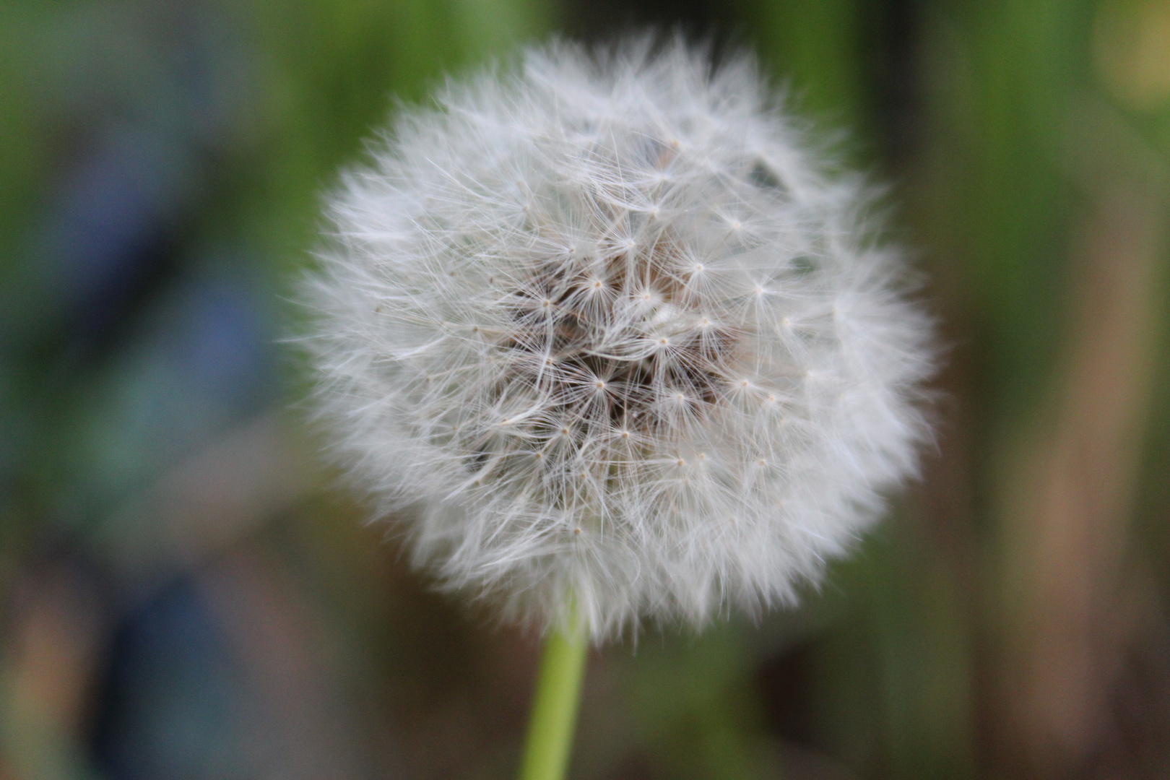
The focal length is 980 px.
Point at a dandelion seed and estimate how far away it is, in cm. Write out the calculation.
Location: (613, 317)
Opposite edges: (332, 196), (898, 481)
Size in pixels = sqrt((898 - 332)^2 + (481 - 196)^2) = 634 px
Actual size ≈ 4.4 cm
Depth = focal length * actual size / size in pixels = 980 * 4.4 / 634 = 6.8 cm
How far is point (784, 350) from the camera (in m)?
0.07
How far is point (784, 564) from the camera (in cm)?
6.9
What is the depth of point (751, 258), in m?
0.07
